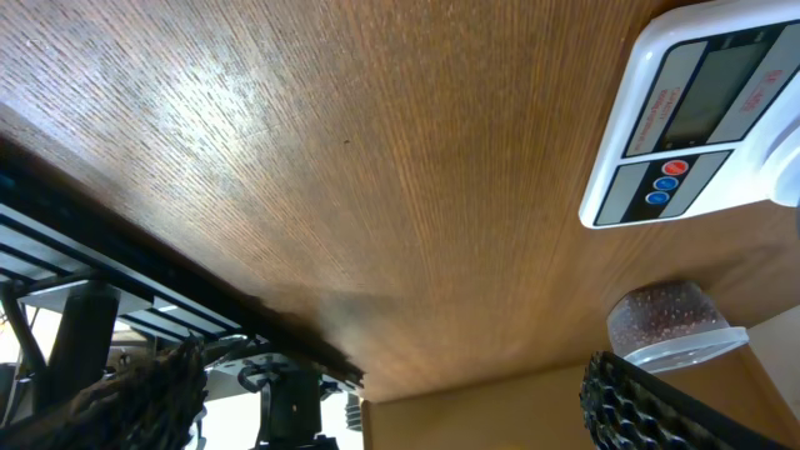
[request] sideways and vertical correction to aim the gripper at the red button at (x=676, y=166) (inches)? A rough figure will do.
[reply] 6 in to the right; 0 in up.
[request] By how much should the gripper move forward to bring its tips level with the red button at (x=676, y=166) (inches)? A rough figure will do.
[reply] Approx. 5 in.
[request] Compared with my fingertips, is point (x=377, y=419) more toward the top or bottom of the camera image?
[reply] Bottom.
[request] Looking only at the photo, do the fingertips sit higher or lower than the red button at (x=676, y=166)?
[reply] Lower.
